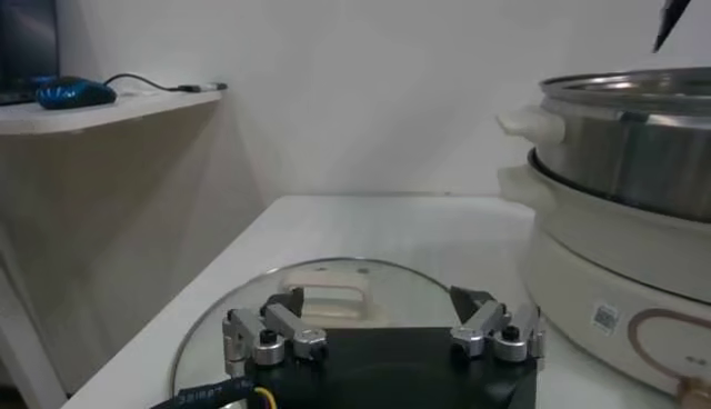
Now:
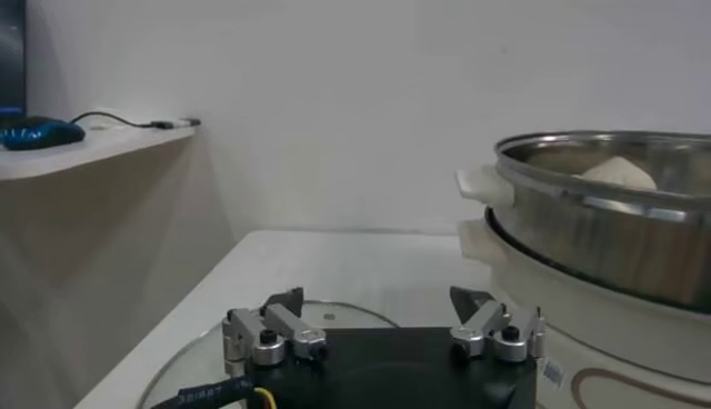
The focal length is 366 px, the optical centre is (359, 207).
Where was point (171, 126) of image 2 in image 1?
[199, 89]
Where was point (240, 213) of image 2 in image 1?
[268, 179]
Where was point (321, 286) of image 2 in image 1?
[351, 245]
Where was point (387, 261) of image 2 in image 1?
[418, 222]
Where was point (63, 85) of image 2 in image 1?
[94, 54]
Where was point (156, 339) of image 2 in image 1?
[191, 292]
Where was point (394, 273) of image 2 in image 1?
[427, 233]
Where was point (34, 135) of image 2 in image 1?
[69, 94]
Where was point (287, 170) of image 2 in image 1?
[314, 133]
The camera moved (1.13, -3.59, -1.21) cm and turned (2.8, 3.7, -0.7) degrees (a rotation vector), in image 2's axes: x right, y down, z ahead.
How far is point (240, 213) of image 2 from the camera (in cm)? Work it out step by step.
Same point in image 1: (268, 179)
Lens distortion: small
Corrected for the turn = (268, 179) rotated by (-2.8, -3.7, 0.7) degrees = (243, 195)
Shift in y = 195 - 213 = -18 px
Pixels from centre = 195 - 207 = -12 px
Depth = (focal length · move down - pixels from centre · move ahead) / shift = (366 · (-3.59) - (-12) · (-1.21)) / (-18) = (-1313.94 - 14.52) / (-18) = -1328.46 / (-18) = 73.8 cm
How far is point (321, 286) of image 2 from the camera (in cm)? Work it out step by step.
Same point in image 1: (351, 245)
Lens distortion: small
Corrected for the turn = (351, 245) rotated by (-2.8, -3.7, 0.7) degrees = (327, 263)
Shift in y = 263 - 286 = -23 px
Pixels from centre = 263 - 207 = 56 px
Depth = (focal length · move down - pixels from centre · move ahead) / shift = (366 · (-3.59) - 56 · (-1.21)) / (-23) = (-1313.94 - (-67.76)) / (-23) = -1246.18 / (-23) = 54.2 cm
